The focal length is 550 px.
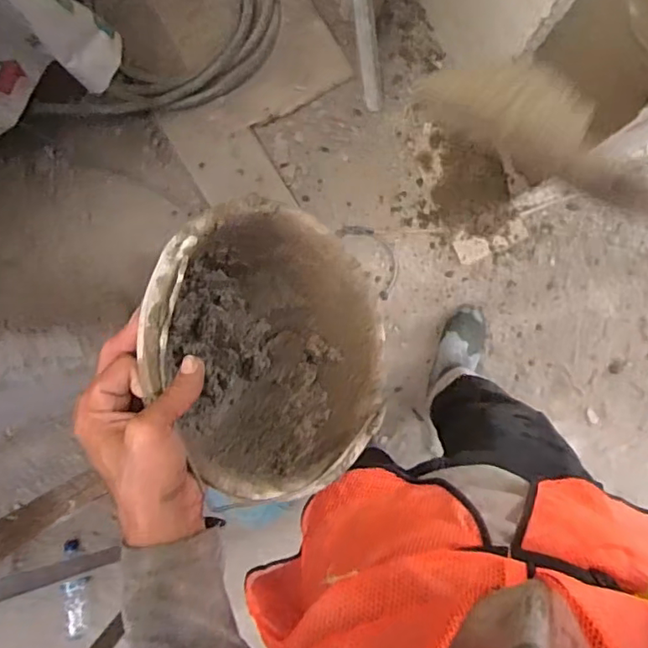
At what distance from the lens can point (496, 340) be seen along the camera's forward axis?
1440mm

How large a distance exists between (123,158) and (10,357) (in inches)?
29.48

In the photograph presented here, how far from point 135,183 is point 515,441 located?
3.816 ft

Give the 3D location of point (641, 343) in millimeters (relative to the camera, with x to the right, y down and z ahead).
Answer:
(843, 50, 1459)

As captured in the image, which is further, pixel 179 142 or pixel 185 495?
pixel 179 142

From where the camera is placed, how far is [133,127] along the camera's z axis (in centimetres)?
138.5

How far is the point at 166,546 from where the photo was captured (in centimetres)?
36.6

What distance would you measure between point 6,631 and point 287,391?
1.309 m

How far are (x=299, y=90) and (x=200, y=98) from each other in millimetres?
260

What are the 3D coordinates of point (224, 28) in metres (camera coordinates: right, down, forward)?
(-0.249, -0.740, 1.364)

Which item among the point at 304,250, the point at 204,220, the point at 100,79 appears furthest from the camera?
the point at 100,79

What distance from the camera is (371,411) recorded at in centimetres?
53.4

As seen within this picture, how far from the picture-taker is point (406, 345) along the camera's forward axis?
143.2cm

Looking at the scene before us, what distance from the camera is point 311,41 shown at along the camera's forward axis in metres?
1.434

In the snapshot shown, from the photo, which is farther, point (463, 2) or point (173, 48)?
point (173, 48)

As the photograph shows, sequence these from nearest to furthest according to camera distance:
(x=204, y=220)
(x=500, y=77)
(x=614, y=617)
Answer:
(x=500, y=77), (x=614, y=617), (x=204, y=220)

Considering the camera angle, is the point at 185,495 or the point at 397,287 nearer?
the point at 185,495

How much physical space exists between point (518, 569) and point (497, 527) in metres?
0.077

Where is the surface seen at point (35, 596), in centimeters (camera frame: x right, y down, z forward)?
(-73.6, 69.5, 145.7)

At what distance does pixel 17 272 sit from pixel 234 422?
1.151m

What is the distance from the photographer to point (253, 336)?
58.1cm

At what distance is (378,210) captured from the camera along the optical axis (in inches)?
54.90

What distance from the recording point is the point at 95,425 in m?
0.366
